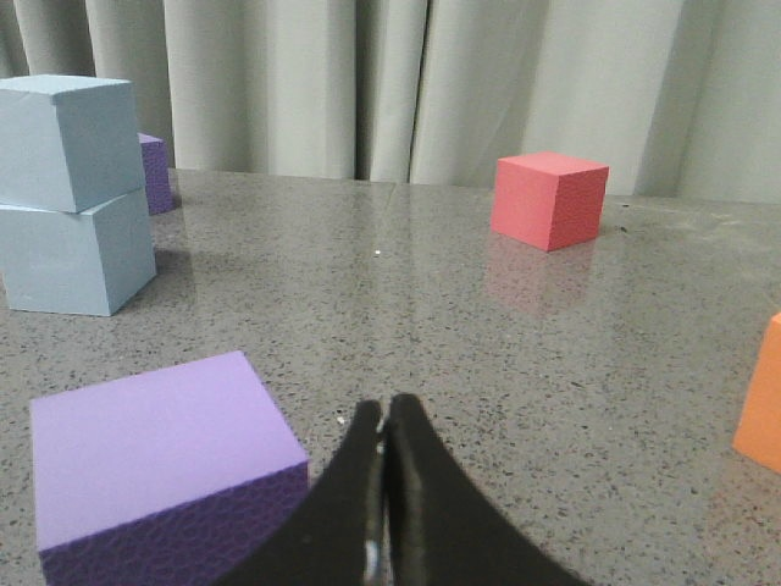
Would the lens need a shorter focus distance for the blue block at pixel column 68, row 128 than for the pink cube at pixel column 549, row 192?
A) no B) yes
B
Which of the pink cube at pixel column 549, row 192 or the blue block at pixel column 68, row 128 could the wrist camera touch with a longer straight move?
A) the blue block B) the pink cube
B
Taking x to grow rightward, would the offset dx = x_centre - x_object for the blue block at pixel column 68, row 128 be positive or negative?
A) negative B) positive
B
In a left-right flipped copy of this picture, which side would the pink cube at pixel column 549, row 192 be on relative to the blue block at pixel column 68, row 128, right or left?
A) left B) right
A
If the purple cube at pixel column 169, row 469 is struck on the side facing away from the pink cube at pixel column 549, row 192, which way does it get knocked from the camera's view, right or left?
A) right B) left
A
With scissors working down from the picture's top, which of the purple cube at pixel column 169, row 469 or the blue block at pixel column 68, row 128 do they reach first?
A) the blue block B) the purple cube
A
